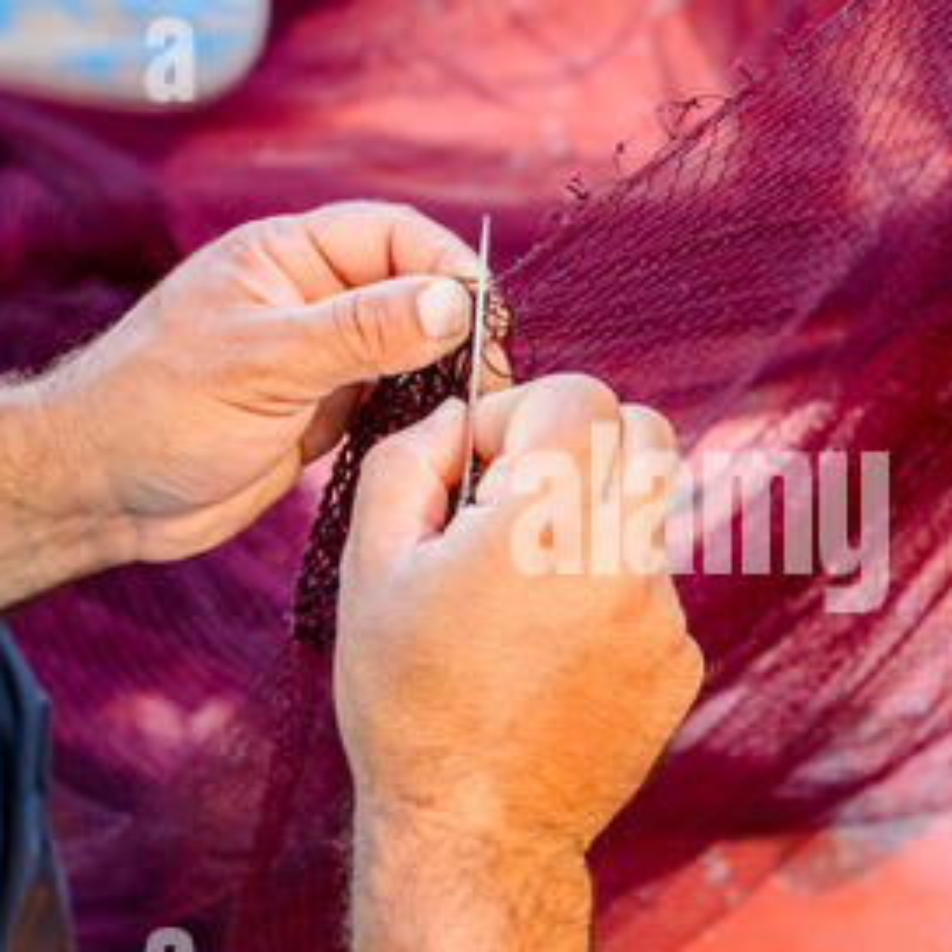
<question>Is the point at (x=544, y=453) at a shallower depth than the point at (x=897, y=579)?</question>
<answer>yes</answer>
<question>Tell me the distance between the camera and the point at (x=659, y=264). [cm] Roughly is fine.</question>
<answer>The point at (x=659, y=264) sits about 92 cm away.</answer>
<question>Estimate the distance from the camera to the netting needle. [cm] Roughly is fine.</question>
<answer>Approximately 84 cm.</answer>
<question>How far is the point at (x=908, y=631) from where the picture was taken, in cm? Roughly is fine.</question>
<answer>I'd say 114 cm.</answer>
